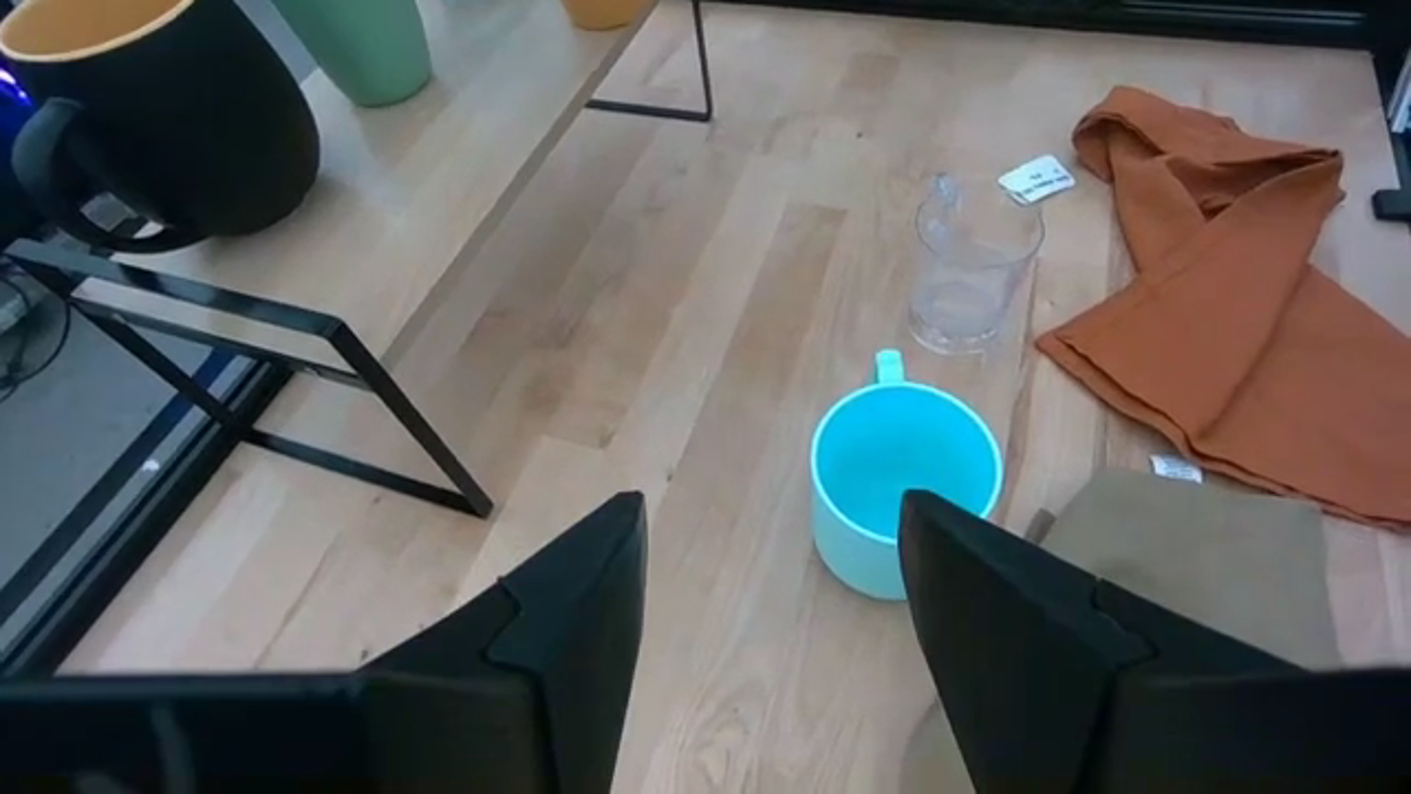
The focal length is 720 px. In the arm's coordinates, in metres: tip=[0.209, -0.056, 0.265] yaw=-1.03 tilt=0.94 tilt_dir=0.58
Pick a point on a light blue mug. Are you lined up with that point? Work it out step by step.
Light blue mug: pixel (905, 440)
Spot straight below the gripper: (769, 766)
Offset right in the picture ≈ 0.077 m
Offset up in the picture ≈ 0.147 m
Picture right, in the arm's axes = (cos(yaw), sin(yaw)) = (cos(-1.03), sin(-1.03)) = (0.515, -0.857)
Picture up, in the arm's axes = (-sin(yaw), cos(yaw)) = (0.857, 0.515)
Move = offset right · picture right + offset up · picture up = 0.077 · (0.515, -0.857) + 0.147 · (0.857, 0.515) = (0.166, 0.010) m
Target = tip + move = (0.209, -0.056) + (0.166, 0.010) = (0.375, -0.046) m
Length of the move = √(0.166² + 0.010²) = 0.166 m
Lined up (within 0.02 m)? 0.166 ≥ 0.02, so no
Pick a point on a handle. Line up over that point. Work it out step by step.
Handle: pixel (51, 135)
Spot straight below the gripper: (769, 766)
Offset right in the picture ≈ -0.289 m
Offset up in the picture ≈ 0.211 m
Picture right, in the arm's axes = (cos(yaw), sin(yaw)) = (cos(-1.03), sin(-1.03)) = (0.515, -0.857)
Picture up, in the arm's axes = (-sin(yaw), cos(yaw)) = (0.857, 0.515)
Move = offset right · picture right + offset up · picture up = -0.289 · (0.515, -0.857) + 0.211 · (0.857, 0.515) = (0.032, 0.356) m
Target = tip + move = (0.209, -0.056) + (0.032, 0.356) = (0.241, 0.300) m
Length of the move = √(0.032² + 0.356²) = 0.357 m
Lined up to begin with (within 0.02 m)? 0.357 ≥ 0.02, so no
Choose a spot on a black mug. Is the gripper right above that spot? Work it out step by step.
Black mug: pixel (173, 120)
Spot straight below the gripper: (769, 766)
Offset right in the picture ≈ -0.253 m
Offset up in the picture ≈ 0.231 m
Picture right, in the arm's axes = (cos(yaw), sin(yaw)) = (cos(-1.03), sin(-1.03)) = (0.515, -0.857)
Picture up, in the arm's axes = (-sin(yaw), cos(yaw)) = (0.857, 0.515)
Move = offset right · picture right + offset up · picture up = -0.253 · (0.515, -0.857) + 0.231 · (0.857, 0.515) = (0.068, 0.336) m
Target = tip + move = (0.209, -0.056) + (0.068, 0.336) = (0.277, 0.280) m
Length of the move = √(0.068² + 0.336²) = 0.343 m
Lined up (within 0.02 m)? 0.343 ≥ 0.02, so no
